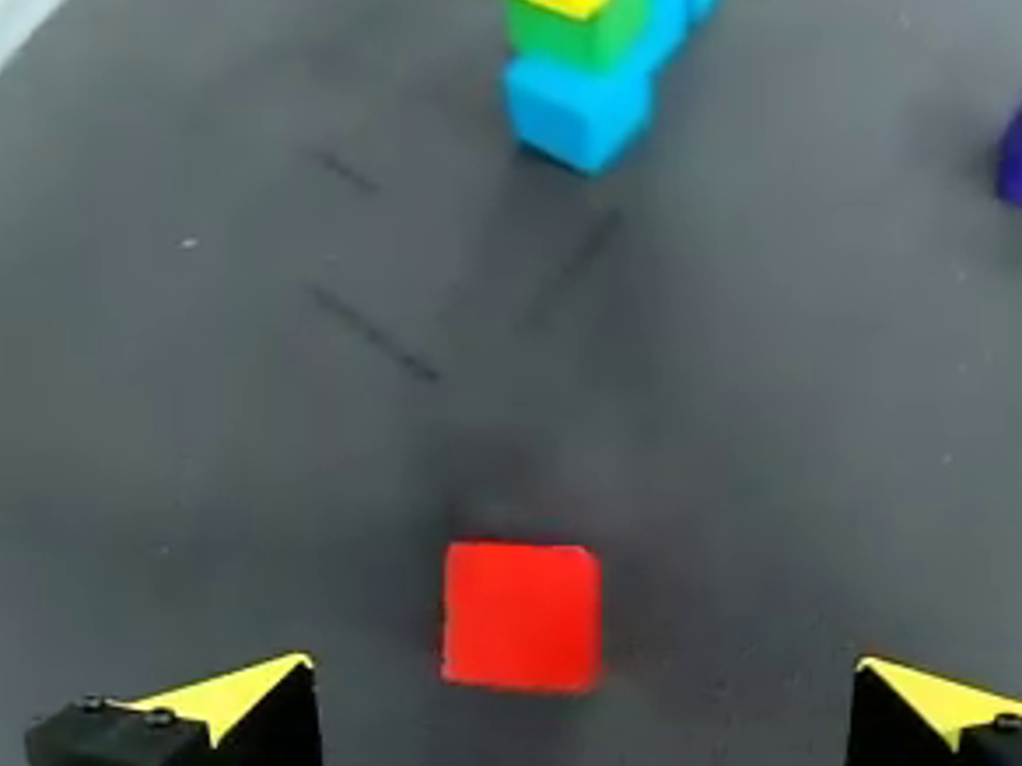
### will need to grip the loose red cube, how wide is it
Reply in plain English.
My estimate is 3.2 cm.

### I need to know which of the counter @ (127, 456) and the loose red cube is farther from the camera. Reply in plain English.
Looks like the counter.

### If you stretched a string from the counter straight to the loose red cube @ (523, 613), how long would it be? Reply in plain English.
Straight line: 14.2 cm.

